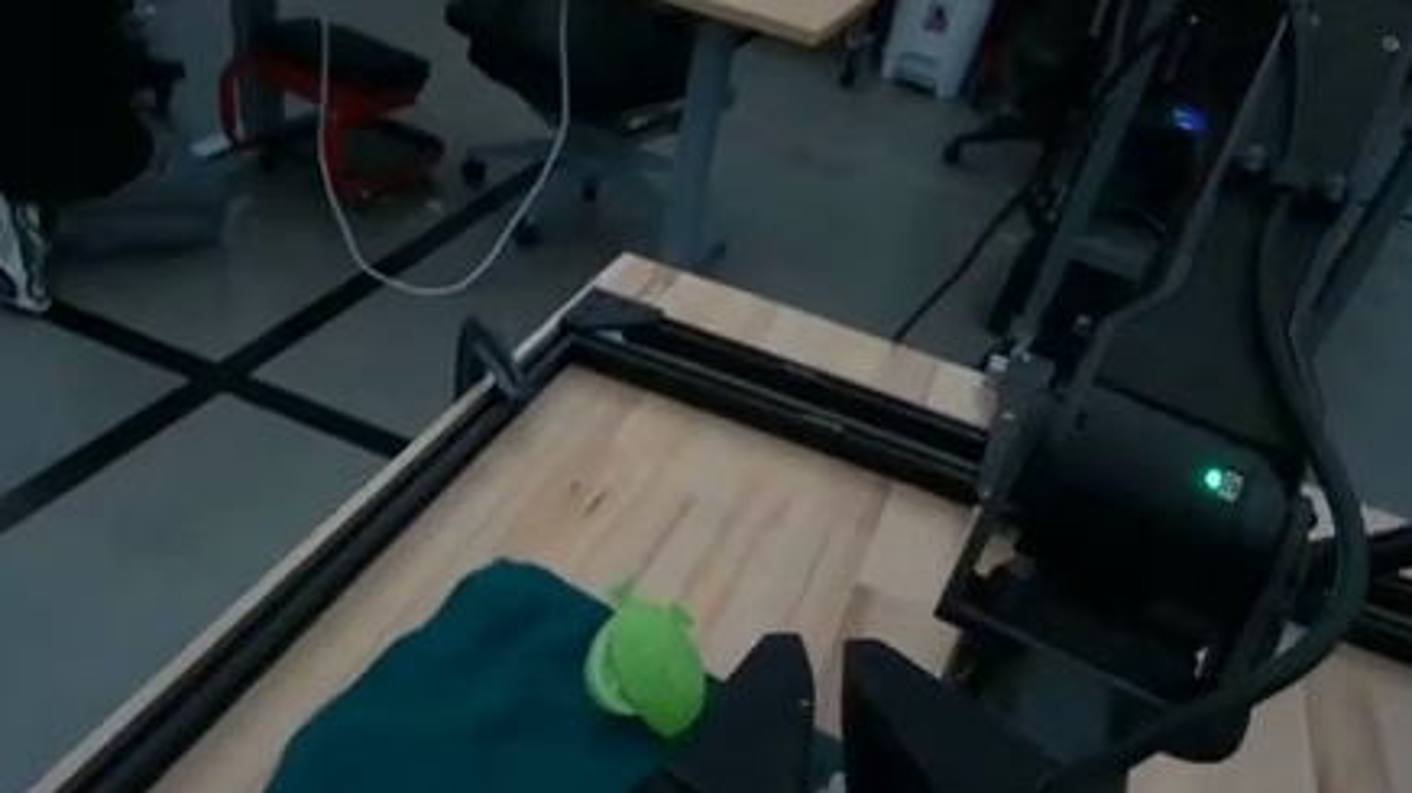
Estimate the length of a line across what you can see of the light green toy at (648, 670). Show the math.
Actual size ≈ 5.9 cm
Opposite edges: (629, 718), (675, 607)
Size in the image = √((675 - 629)² + (718 - 607)²) = 120 px
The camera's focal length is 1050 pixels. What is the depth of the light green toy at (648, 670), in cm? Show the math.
Distance = focal length × actual size / size in the image = 1050 × 5.9 / 120 = 51.6 cm
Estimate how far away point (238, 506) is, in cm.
179.1
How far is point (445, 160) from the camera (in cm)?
300.8
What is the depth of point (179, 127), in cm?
285.0
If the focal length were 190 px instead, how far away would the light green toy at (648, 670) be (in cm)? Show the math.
Distance = focal length × actual size / size in the image = 190 × 5.9 / 120 = 9.3 cm
